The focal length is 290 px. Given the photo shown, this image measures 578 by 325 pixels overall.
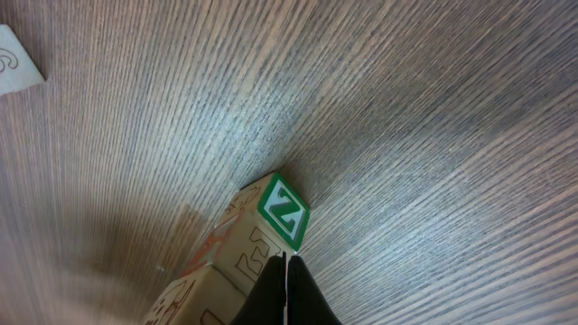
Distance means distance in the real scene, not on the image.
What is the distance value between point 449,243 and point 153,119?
0.531 feet

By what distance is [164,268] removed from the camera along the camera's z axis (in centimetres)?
23.3

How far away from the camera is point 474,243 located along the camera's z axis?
13.6 cm

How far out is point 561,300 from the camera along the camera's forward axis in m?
0.138

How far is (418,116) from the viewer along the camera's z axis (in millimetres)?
114

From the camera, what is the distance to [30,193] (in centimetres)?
23.4

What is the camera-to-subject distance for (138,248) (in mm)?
228

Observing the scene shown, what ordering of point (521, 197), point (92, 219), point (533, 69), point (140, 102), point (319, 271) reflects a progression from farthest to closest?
1. point (92, 219)
2. point (319, 271)
3. point (140, 102)
4. point (521, 197)
5. point (533, 69)

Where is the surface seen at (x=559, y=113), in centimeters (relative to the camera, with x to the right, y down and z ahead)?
(9.4, -1.7, 9.9)

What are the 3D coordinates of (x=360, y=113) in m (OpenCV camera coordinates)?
(0.031, -0.020, 0.120)

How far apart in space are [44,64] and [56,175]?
9.0 cm

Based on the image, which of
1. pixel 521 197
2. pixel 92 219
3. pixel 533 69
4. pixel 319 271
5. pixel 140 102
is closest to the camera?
pixel 533 69

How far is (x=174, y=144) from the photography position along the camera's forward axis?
0.159 metres

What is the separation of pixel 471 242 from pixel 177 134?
0.508ft

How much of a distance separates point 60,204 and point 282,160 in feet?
0.652

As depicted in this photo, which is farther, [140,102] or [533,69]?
[140,102]

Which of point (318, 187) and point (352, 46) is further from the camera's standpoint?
point (318, 187)

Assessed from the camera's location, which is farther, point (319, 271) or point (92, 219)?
point (92, 219)

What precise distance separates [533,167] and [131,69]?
0.587 ft

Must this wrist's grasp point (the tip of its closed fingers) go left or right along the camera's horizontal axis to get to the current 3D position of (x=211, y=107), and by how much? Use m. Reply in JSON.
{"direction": "left", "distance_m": 0.035}

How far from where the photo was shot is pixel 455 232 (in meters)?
0.136

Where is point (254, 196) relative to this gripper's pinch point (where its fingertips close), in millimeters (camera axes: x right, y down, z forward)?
(-15, -19, 43)

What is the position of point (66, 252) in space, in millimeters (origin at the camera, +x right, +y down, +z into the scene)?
(-206, 85, 272)

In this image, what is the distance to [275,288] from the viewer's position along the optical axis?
0.070 m

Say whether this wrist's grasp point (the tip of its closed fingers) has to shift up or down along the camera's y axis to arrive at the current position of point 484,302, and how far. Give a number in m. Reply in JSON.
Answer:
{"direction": "down", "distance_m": 0.040}

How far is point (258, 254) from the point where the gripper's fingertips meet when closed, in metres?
0.023

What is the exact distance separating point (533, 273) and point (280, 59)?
0.497 feet
